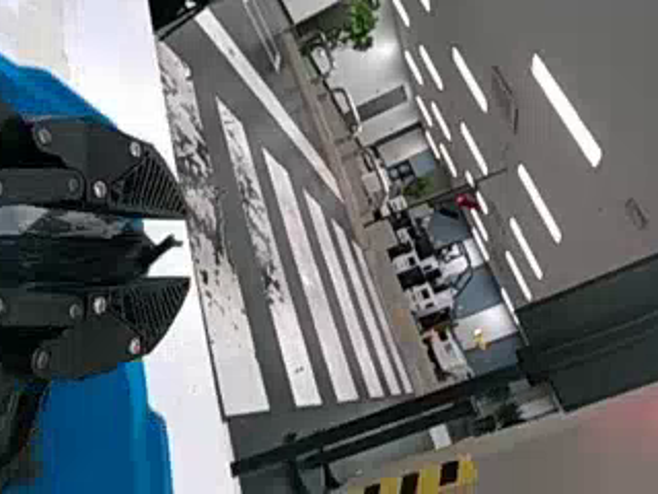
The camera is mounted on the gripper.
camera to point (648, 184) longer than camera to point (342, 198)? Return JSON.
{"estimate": false}

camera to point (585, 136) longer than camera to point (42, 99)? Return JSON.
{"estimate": true}

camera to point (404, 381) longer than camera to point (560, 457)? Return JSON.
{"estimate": true}

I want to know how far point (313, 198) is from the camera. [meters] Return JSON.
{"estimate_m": 5.13}

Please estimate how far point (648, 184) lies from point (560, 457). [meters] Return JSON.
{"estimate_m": 2.58}

